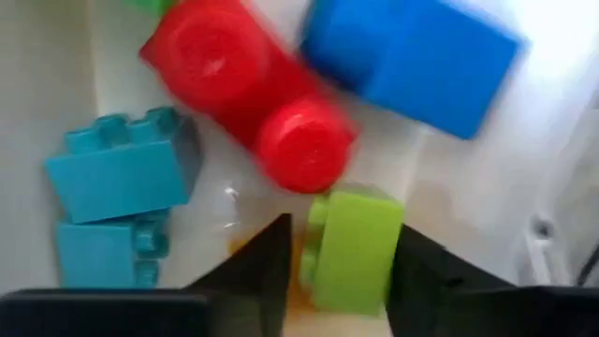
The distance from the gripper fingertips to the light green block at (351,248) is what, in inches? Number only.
1.1
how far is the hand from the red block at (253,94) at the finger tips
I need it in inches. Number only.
2.2
